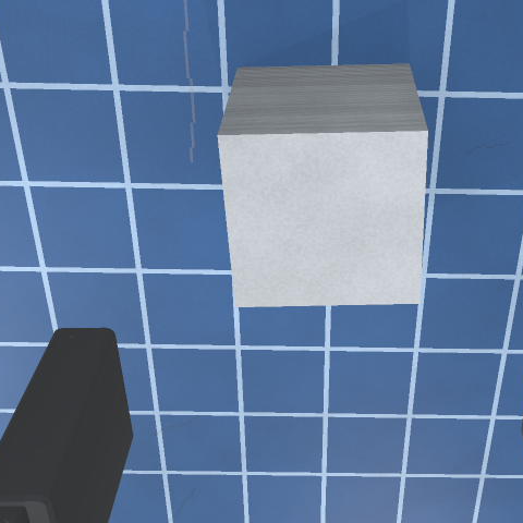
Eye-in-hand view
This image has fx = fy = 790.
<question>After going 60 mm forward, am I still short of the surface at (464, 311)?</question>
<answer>yes</answer>
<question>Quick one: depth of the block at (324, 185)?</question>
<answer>approx. 178 mm</answer>
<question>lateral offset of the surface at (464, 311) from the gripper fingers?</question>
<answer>right by 45 mm</answer>
